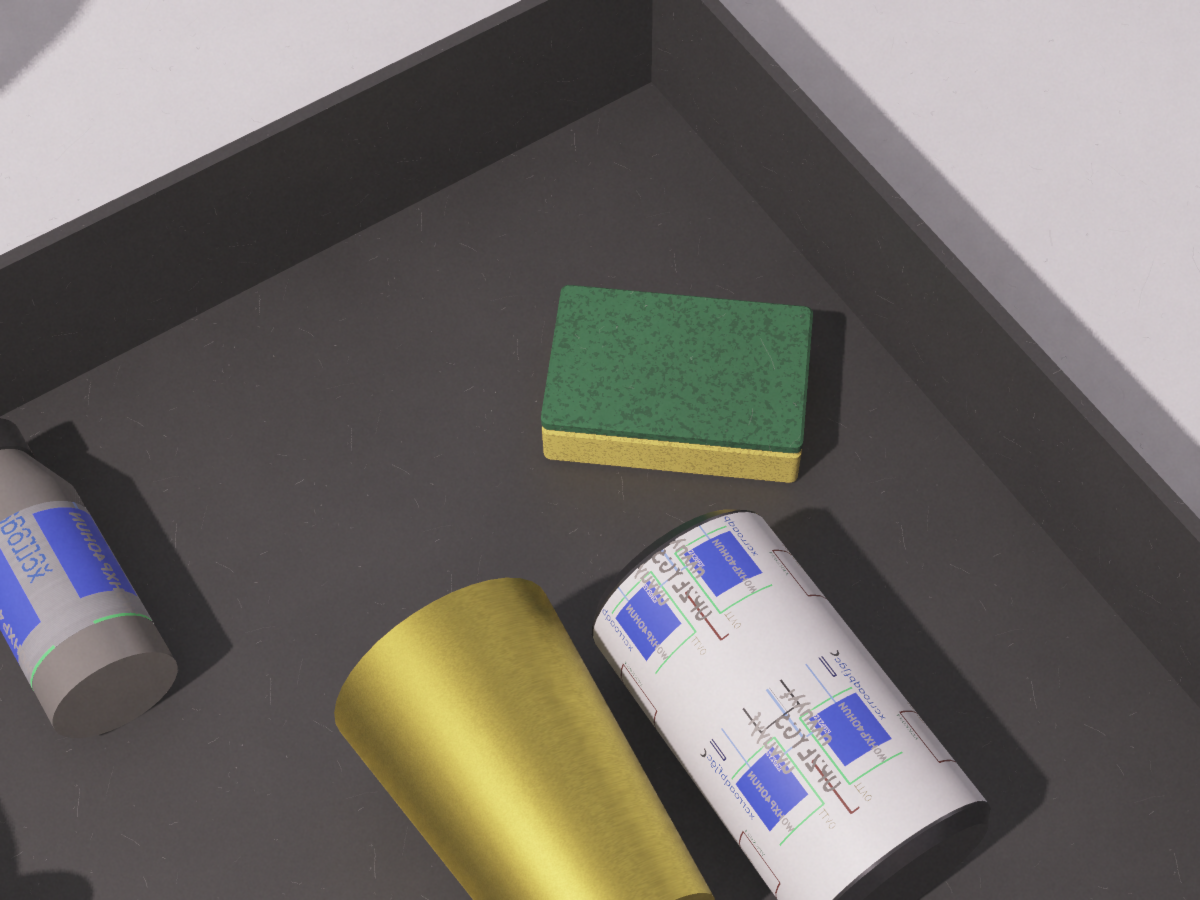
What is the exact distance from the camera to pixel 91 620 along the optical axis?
58.3cm

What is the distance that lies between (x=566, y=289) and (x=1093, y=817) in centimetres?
24.9

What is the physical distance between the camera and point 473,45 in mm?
665

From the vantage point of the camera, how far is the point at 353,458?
65.9 cm

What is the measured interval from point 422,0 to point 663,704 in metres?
0.346

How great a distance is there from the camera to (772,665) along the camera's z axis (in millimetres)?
546

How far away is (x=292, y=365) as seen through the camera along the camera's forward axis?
2.227 feet

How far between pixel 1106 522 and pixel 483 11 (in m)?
0.335

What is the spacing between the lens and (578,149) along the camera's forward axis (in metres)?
0.727

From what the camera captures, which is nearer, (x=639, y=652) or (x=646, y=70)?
(x=639, y=652)

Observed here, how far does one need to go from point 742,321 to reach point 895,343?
0.191ft

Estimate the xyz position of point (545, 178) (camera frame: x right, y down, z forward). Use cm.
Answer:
(-2.1, -10.4, 72.0)

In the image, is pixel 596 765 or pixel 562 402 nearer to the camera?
pixel 596 765

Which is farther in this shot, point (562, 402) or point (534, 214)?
point (534, 214)

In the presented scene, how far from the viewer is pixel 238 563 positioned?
2.097 ft

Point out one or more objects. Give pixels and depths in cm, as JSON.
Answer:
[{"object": "sponge", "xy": [677, 383], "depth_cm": 64.1}]

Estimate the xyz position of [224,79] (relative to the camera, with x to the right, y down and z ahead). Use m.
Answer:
(-0.150, -0.148, 0.751)

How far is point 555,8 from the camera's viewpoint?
675 mm
